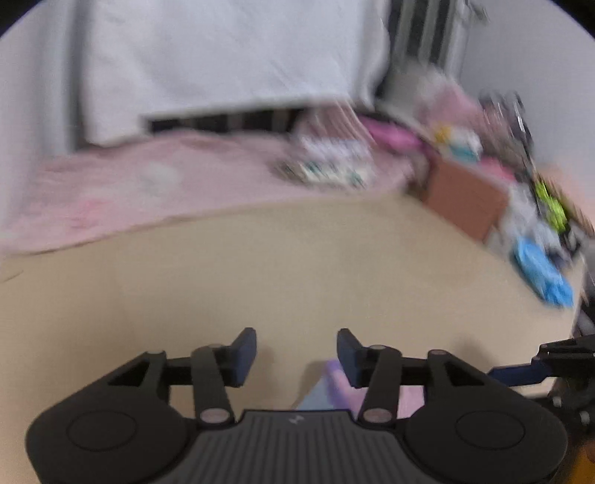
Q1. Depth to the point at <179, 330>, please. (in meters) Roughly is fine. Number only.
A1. 0.24

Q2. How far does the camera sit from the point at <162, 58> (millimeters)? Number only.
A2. 413

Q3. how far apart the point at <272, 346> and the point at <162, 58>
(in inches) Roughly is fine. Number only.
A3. 24

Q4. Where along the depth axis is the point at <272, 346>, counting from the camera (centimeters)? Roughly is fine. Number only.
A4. 25

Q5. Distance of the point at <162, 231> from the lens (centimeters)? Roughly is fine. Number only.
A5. 37

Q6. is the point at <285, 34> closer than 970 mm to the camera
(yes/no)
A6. Yes.

